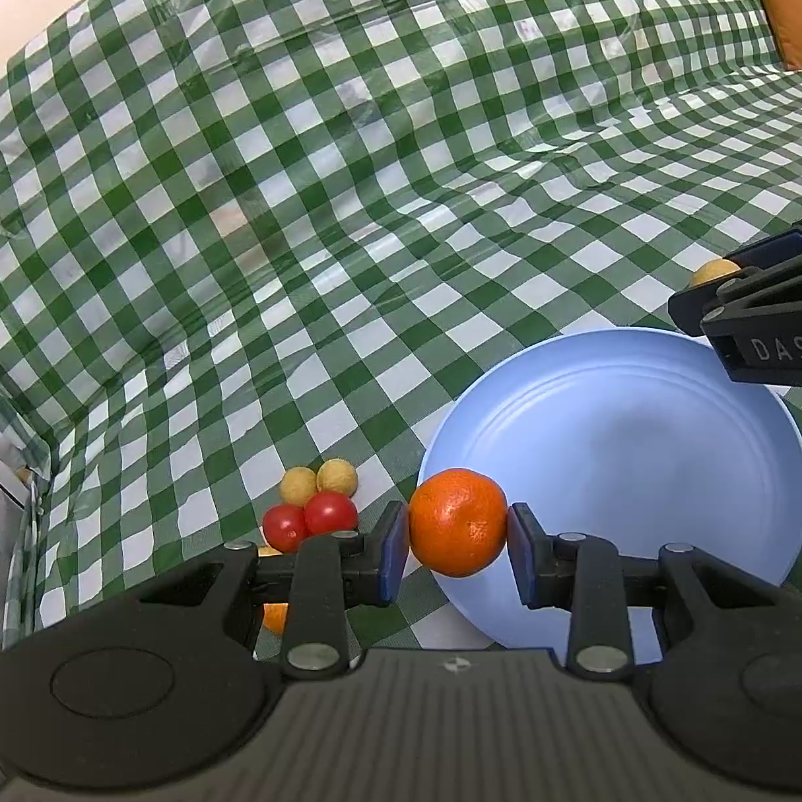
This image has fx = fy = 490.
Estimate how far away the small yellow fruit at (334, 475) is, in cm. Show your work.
True span ≈ 2.5 cm
Endpoints: (318, 472), (357, 480)
Span in the image = √((357 - 318)² + (480 - 472)²) = 40 px
Distance = focal length × true span / span in the image = 490 × 2.5 / 40 = 30.6 cm
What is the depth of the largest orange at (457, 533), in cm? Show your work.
True span ≈ 3.6 cm
Endpoints: (457, 468), (457, 577)
Span in the image = 577 - 468 = 109 px
Distance = focal length × true span / span in the image = 490 × 3.6 / 109 = 16.2 cm
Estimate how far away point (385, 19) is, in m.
0.445
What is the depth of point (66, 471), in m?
0.406
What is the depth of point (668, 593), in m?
0.081
